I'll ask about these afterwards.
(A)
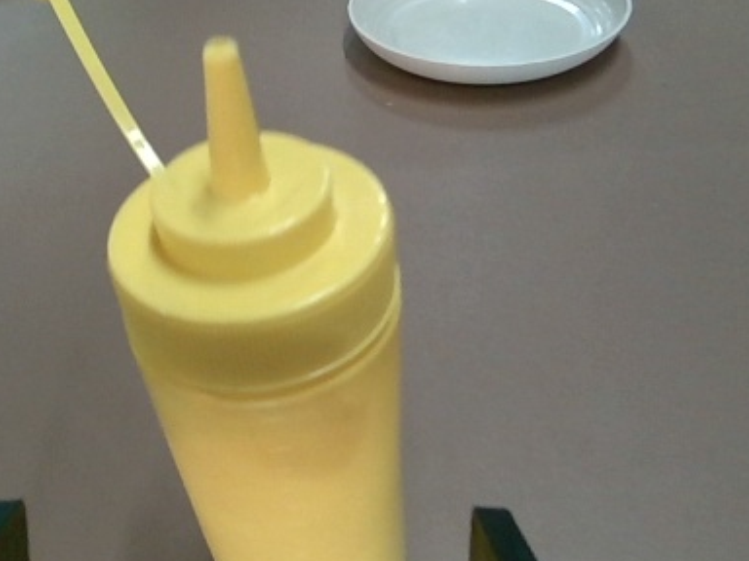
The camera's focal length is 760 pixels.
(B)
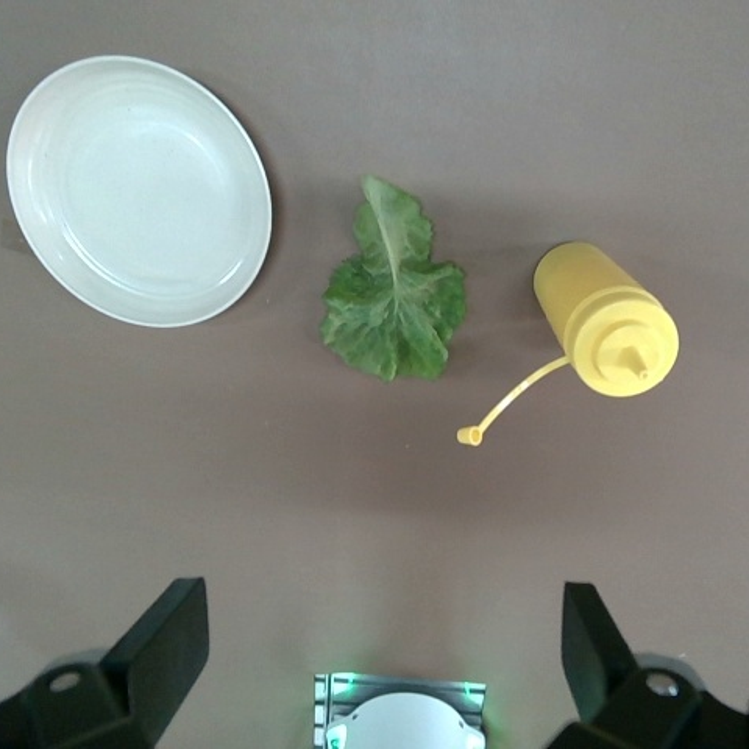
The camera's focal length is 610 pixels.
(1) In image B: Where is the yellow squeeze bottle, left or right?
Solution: right
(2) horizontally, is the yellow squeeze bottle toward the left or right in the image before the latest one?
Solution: left
